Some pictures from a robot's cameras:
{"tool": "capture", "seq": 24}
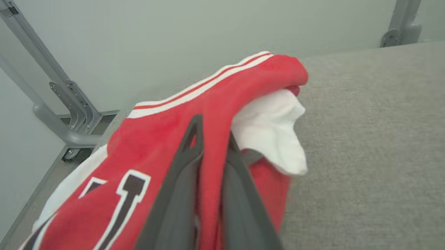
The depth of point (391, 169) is 16.4 centimeters.
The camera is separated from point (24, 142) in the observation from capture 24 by 53.7 centimeters.
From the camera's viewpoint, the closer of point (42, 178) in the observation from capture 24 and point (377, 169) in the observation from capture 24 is point (377, 169) in the observation from capture 24.
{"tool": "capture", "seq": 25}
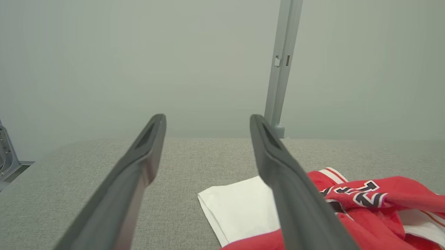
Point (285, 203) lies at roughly 7.4 centimeters from the camera.
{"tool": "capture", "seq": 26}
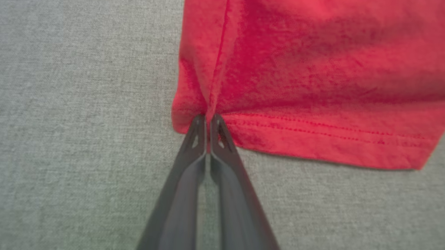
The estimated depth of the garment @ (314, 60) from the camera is 9.6 centimeters.
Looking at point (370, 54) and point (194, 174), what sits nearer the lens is point (194, 174).
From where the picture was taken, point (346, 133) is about 11.7 centimeters away.
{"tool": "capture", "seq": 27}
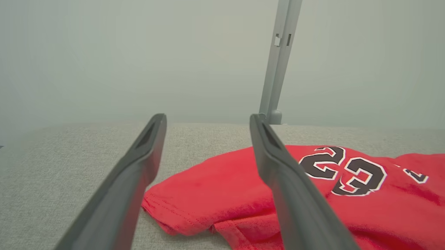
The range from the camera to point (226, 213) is 20.0 centimeters.
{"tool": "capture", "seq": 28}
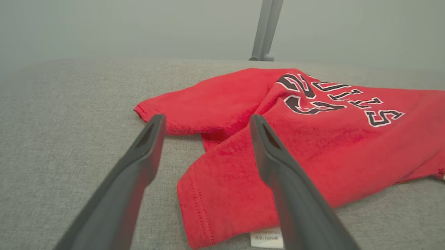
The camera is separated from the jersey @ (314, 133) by 20.7 centimeters.
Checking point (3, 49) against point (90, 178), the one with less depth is point (90, 178).
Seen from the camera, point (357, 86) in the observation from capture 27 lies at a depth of 73.8 centimeters.
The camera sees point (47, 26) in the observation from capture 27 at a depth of 51.0 centimeters.
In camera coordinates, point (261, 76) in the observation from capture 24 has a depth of 11.7 centimeters.
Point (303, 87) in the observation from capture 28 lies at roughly 28.1 centimeters from the camera.
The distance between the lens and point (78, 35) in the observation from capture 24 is 55.1 centimeters.
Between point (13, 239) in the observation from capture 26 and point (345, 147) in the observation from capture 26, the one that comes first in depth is point (13, 239) in the observation from capture 26.
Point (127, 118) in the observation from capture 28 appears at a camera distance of 24.8 centimeters.
